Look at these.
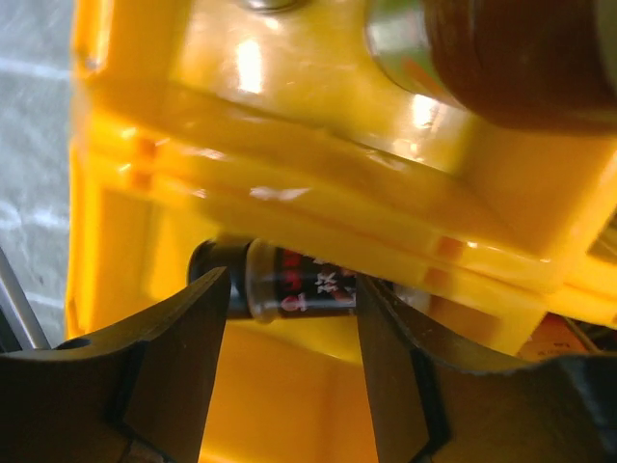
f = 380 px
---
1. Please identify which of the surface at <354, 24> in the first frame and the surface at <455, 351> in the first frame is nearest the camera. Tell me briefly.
Looks like the surface at <455, 351> in the first frame.
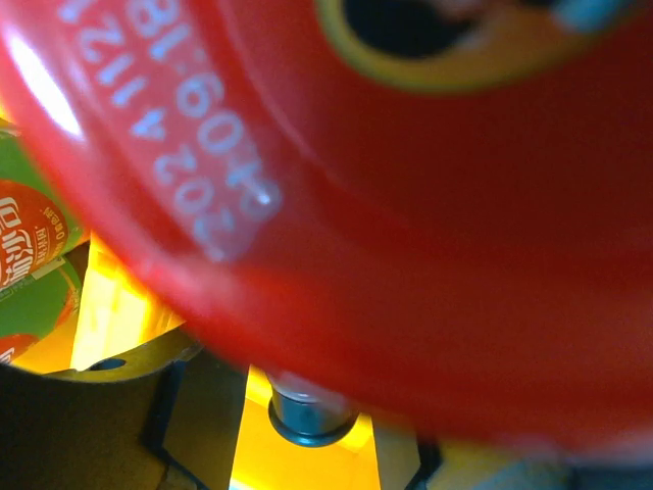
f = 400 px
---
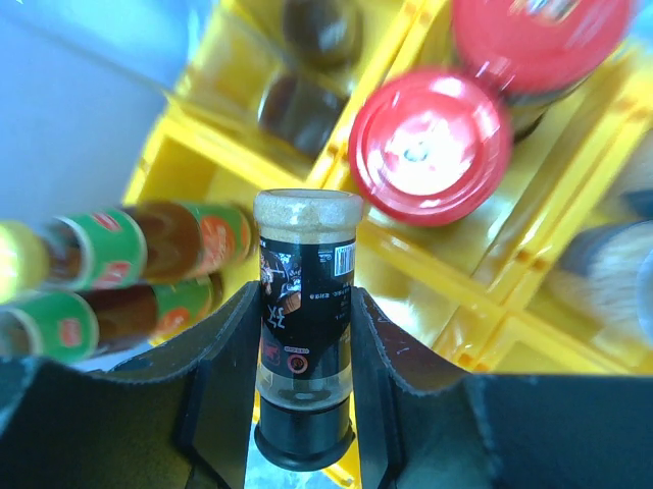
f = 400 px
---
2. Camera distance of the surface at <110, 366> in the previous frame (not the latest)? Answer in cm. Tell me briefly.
Estimated at 7.4 centimeters.
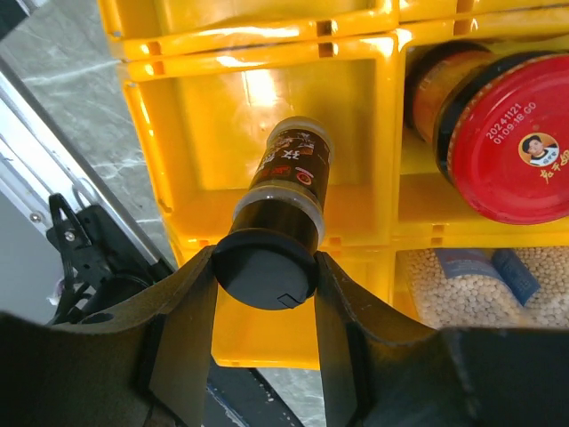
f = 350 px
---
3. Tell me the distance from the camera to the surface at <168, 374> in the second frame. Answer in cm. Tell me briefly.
About 7.1 centimeters from the camera.
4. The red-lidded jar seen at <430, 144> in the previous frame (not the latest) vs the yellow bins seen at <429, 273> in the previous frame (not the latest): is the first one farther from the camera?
No.
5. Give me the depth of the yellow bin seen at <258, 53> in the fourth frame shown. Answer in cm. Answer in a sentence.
The camera is 17.4 centimeters from the yellow bin seen at <258, 53> in the fourth frame shown.
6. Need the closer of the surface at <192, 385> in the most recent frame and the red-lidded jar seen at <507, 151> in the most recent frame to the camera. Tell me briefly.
The surface at <192, 385> in the most recent frame.
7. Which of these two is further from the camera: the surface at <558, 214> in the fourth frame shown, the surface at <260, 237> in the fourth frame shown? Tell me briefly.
Farther: the surface at <558, 214> in the fourth frame shown
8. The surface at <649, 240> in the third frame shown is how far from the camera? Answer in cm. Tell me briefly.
Its depth is about 17.6 centimeters.
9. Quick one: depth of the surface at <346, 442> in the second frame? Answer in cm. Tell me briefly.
21.9 centimeters.
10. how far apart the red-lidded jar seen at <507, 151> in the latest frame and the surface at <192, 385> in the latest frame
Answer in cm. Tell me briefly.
Around 13.7 centimeters, point to point.
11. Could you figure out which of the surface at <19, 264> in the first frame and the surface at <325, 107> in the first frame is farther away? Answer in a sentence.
The surface at <19, 264> in the first frame is further away.
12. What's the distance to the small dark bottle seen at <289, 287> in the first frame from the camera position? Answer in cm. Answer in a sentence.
The small dark bottle seen at <289, 287> in the first frame sits about 16.1 centimeters away.
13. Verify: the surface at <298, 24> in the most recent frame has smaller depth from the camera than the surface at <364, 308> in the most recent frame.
No.
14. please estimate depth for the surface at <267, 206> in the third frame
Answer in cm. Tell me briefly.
Looks like 13.2 centimeters.
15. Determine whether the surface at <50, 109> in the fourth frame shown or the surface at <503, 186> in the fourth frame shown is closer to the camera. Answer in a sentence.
The closer one is the surface at <503, 186> in the fourth frame shown.
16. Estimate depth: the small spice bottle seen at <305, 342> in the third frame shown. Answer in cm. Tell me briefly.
Approximately 13.8 centimeters.
